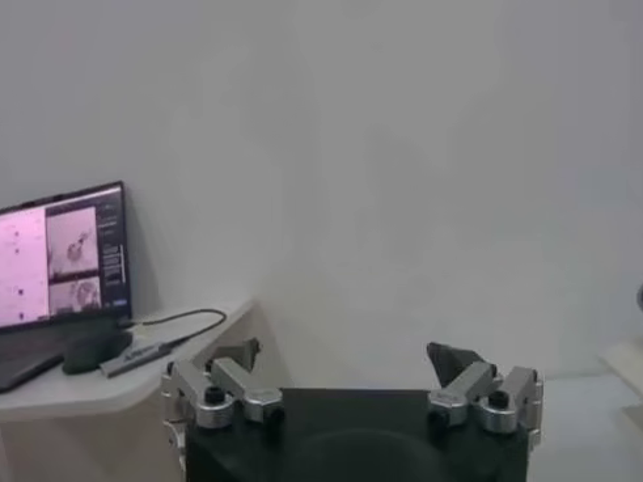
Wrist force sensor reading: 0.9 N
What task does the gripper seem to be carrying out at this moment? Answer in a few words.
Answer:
None apparent; it's holding nothing
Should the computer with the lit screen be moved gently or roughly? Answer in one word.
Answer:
Gently
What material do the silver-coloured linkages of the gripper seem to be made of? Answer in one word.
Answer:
Metal
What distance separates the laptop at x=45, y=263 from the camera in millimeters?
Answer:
866 mm
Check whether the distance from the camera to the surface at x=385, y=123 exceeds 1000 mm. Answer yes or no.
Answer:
no
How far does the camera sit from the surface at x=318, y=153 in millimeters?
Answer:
753 mm
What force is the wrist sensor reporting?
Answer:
The wrist sensor is reporting a force of 0.9 N.
